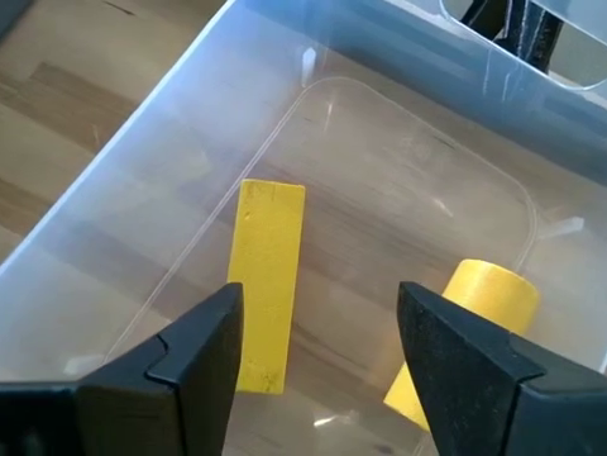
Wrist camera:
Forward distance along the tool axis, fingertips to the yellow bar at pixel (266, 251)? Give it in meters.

About 0.043 m.

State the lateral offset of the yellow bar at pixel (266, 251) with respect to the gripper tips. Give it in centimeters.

Left by 1.8 cm.

